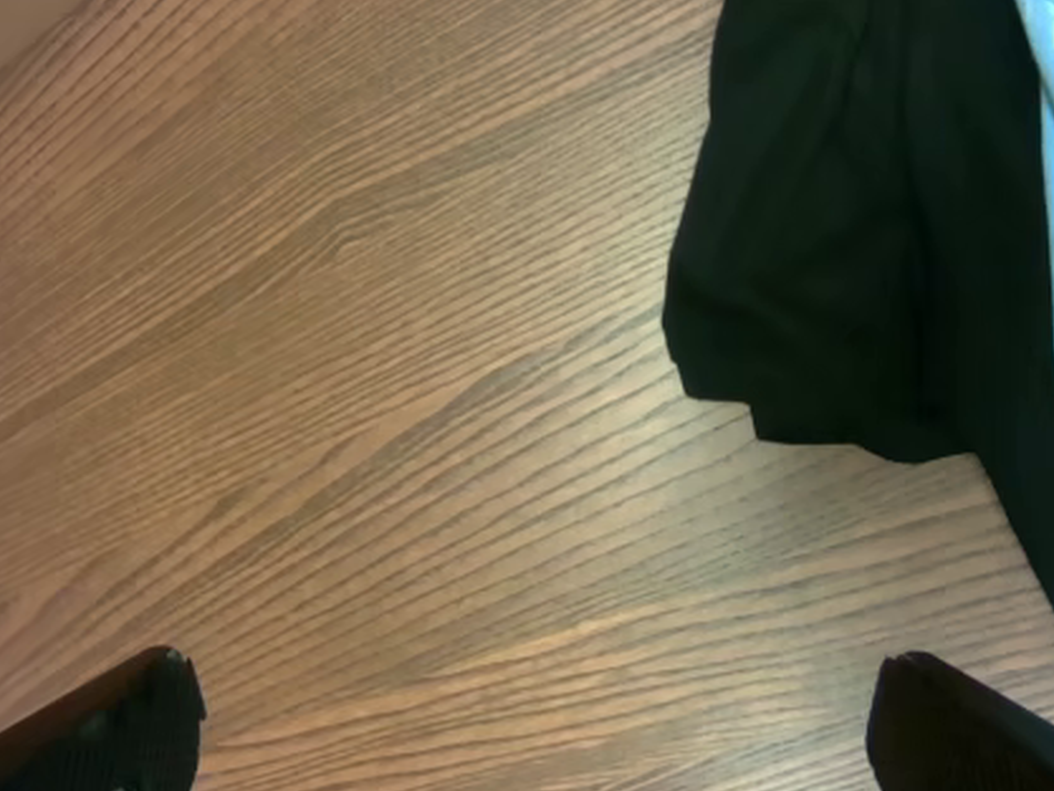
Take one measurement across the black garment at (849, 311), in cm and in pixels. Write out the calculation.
Actual size ≈ 13.4 cm
Opposite edges: (666, 330), (1050, 291)
Size in the image = √((1050 - 666)² + (330 - 291)²) = 386 px
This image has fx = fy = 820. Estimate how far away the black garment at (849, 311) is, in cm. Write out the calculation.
Depth = focal length × actual size / size in the image = 820 × 13.4 / 386 = 28.5 cm
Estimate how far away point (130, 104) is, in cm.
40.7
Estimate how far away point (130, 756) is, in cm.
7.9
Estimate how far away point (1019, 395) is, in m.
0.283
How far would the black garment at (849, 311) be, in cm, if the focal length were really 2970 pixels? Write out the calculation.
Depth = focal length × actual size / size in the image = 2970 × 13.4 / 386 = 103.1 cm
